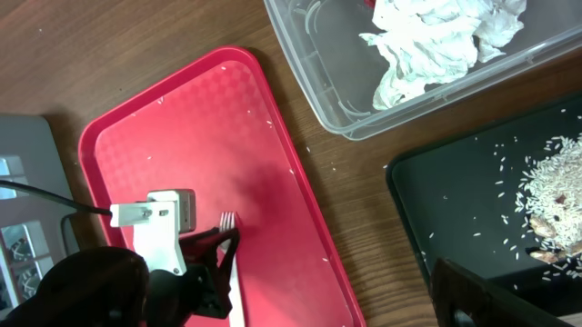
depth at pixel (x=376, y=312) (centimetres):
34.0
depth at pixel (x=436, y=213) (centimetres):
32.2
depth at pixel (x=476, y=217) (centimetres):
31.1
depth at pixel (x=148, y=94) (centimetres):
39.6
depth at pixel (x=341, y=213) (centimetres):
34.8
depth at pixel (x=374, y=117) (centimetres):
24.2
